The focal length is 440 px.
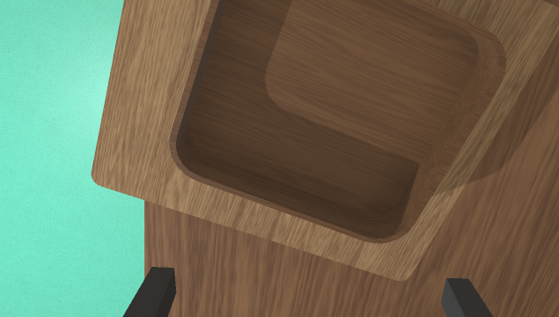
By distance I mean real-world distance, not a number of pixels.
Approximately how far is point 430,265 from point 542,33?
243mm

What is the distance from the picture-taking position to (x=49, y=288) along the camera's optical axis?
152.7 centimetres

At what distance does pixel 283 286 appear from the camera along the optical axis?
48.0cm

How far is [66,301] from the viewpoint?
1548 millimetres

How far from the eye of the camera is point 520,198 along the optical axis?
1.385 ft

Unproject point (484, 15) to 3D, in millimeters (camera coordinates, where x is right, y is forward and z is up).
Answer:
(166, 357, 116)

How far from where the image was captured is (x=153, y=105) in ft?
1.322

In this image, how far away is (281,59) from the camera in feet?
1.237

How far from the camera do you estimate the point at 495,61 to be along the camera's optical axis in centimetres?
33.3

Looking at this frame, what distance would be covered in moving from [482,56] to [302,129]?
0.528ft

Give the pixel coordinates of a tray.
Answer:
(330, 93)

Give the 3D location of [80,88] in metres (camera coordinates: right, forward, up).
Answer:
(-0.542, 1.231, 0.191)

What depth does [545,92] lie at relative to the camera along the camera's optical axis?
380 millimetres

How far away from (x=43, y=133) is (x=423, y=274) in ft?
3.892
